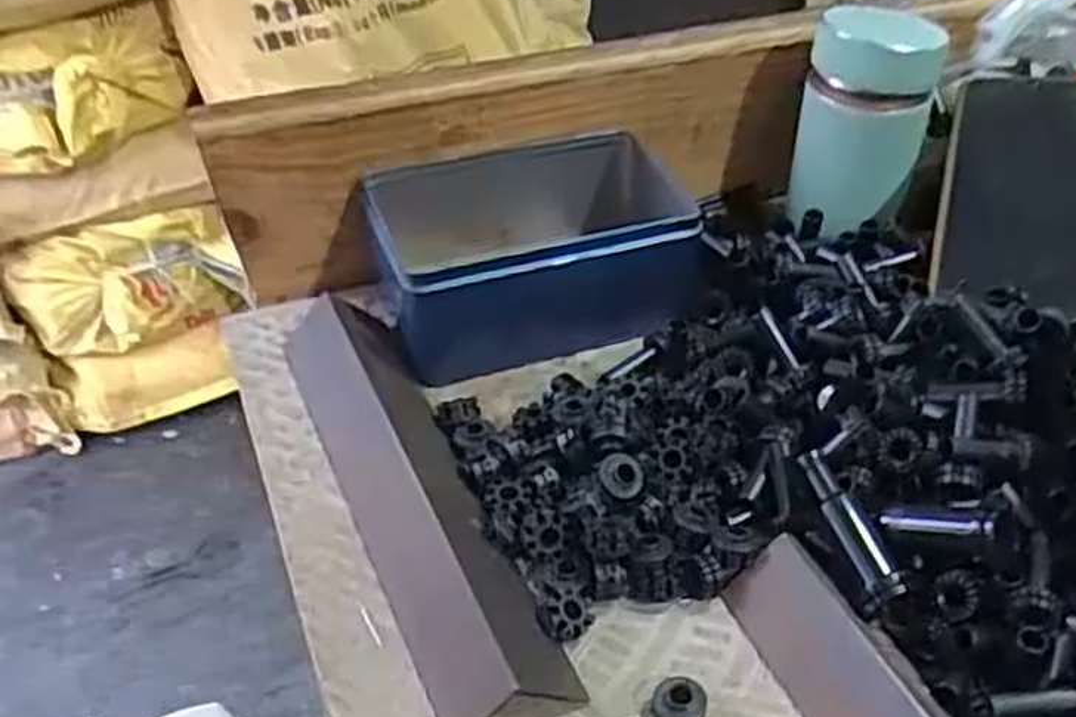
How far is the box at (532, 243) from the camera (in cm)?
48.8
